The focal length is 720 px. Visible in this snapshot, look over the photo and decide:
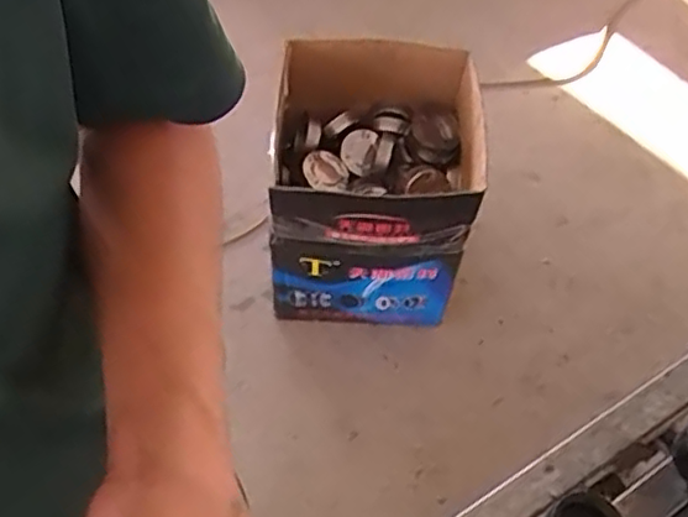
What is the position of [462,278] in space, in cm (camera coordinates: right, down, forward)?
(28.4, 4.9, 172.2)

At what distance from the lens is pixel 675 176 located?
1890mm

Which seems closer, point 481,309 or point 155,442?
point 155,442

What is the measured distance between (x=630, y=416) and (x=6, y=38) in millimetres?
602

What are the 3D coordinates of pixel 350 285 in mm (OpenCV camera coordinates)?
(13, 55, 1482)

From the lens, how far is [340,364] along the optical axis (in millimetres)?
1570

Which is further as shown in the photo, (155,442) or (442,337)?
(442,337)

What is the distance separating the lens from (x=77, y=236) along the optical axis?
0.39 meters

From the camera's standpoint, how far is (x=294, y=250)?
54.21 inches

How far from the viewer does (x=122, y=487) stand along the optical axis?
290 millimetres

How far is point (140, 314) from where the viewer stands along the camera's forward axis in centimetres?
33.8

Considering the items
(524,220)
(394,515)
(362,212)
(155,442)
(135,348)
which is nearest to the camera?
(155,442)

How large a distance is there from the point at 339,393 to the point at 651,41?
55.40 inches

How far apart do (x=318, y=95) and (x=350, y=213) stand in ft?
1.37

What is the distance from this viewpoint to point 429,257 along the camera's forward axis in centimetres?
137.7

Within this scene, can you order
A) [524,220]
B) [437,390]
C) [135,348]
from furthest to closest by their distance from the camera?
[524,220], [437,390], [135,348]

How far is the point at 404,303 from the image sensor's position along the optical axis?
1546mm

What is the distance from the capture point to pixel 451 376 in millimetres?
1587

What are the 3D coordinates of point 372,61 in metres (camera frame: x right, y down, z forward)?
(0.060, -0.413, 1.508)

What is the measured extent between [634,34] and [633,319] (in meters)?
0.93

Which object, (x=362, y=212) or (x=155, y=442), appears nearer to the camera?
(x=155, y=442)

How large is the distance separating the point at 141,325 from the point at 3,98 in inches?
4.57

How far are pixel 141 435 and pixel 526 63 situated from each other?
2159mm
